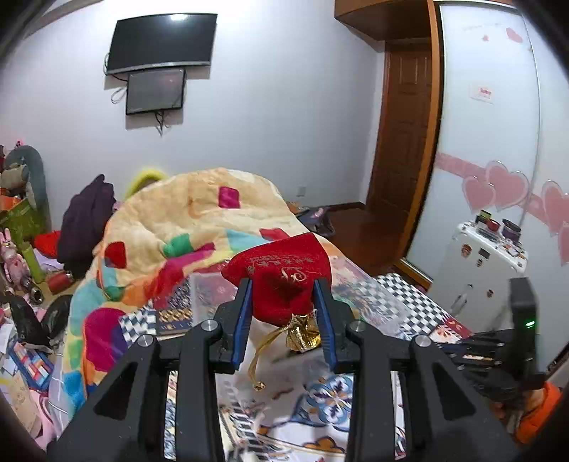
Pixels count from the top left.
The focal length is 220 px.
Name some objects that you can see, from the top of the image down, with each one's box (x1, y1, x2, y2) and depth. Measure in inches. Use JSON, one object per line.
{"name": "brown wooden door", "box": [366, 42, 432, 221], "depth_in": 71.3}
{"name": "black monitor", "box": [126, 68, 185, 115], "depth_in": 38.9}
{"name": "colorful blanket", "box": [62, 168, 307, 415], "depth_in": 25.7}
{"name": "black plastic bag", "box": [296, 206, 335, 238], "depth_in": 63.5}
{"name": "clear plastic box", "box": [190, 273, 237, 325], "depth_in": 11.4}

